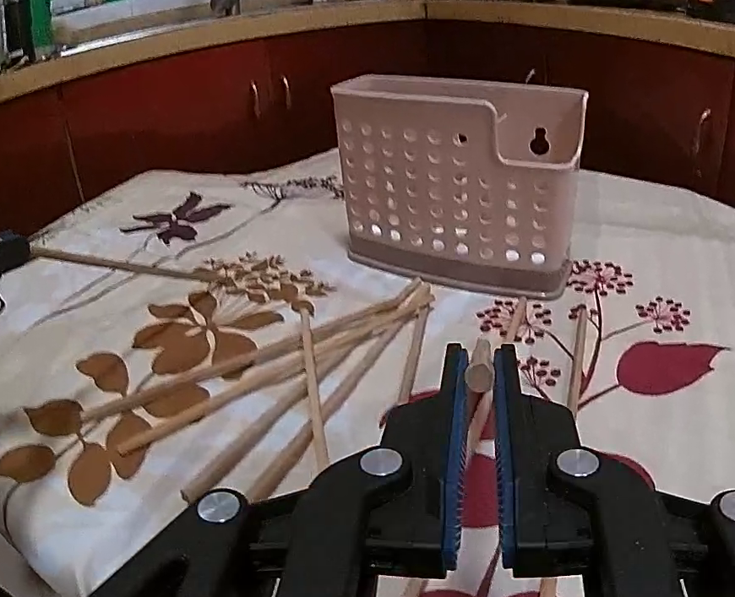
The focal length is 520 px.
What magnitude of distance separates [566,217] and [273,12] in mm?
852

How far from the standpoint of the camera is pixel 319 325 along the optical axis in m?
0.378

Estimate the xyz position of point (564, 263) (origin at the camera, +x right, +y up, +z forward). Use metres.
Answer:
(0.147, 0.025, 0.369)

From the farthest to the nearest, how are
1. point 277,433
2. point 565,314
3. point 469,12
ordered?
point 469,12 > point 565,314 > point 277,433

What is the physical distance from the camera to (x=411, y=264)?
1.368 feet

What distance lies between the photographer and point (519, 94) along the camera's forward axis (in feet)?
1.155

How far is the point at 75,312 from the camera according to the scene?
420mm

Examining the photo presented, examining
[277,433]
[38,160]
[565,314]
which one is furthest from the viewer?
[38,160]

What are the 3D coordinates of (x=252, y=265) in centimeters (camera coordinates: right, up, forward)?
(-10.5, 2.7, 46.2)

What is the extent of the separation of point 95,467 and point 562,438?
11.37 inches

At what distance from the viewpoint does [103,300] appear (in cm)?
43.3

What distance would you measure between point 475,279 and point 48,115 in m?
0.808

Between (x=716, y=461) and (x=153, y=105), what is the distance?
37.65 inches

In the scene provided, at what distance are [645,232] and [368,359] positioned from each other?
0.302 meters

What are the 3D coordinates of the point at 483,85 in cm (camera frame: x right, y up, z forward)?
(8.4, 16.1, 36.3)

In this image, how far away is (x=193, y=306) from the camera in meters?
0.414

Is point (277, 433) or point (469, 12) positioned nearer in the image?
point (277, 433)

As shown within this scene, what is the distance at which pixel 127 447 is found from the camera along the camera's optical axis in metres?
0.288

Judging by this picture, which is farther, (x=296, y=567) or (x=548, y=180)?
(x=548, y=180)

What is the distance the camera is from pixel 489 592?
199 mm

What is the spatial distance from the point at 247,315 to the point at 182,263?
12.3cm

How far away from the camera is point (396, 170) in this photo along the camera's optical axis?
375mm

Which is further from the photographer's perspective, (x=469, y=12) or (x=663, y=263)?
(x=469, y=12)
